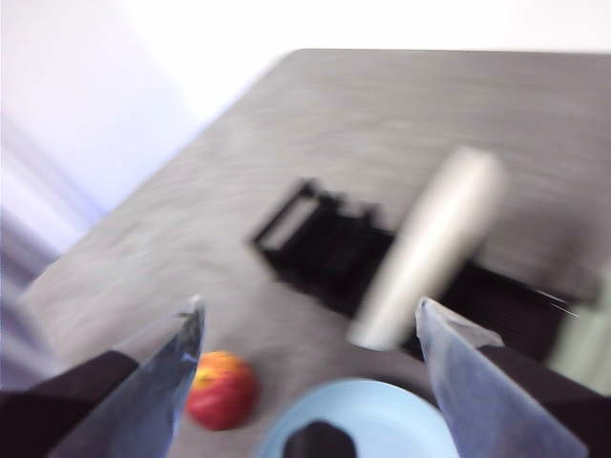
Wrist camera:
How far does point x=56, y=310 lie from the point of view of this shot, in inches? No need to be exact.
27

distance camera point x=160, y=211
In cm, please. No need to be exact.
76

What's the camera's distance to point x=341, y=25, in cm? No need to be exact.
87

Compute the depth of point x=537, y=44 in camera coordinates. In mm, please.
657

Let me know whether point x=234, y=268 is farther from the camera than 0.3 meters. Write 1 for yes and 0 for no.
1

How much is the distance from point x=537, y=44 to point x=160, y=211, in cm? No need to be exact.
67

